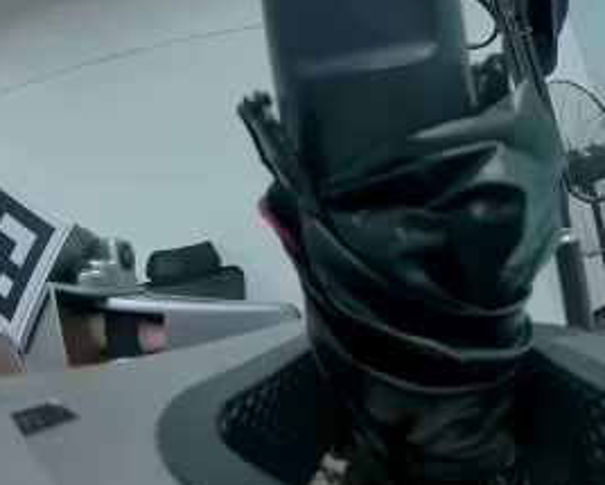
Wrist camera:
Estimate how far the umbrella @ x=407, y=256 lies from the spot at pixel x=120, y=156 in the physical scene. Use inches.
83.3 inches or so.
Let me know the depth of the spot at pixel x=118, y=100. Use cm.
Approximately 183.8 centimeters.
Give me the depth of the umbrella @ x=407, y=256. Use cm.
About 6.5 centimeters.
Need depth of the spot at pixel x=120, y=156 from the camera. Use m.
1.865 meters from the camera.
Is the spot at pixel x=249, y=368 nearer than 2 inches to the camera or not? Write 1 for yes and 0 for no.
0
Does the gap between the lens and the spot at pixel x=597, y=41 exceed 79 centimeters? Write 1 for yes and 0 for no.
1
